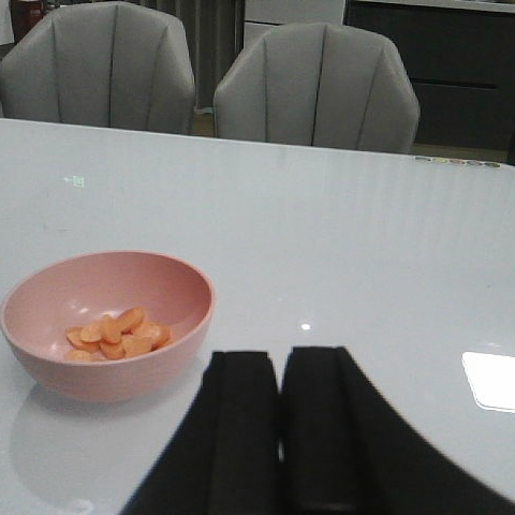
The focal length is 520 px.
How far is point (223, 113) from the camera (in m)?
1.24
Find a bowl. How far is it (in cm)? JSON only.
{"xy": [85, 287], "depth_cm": 41.0}
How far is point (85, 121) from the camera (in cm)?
135.9
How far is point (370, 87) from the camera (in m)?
1.28
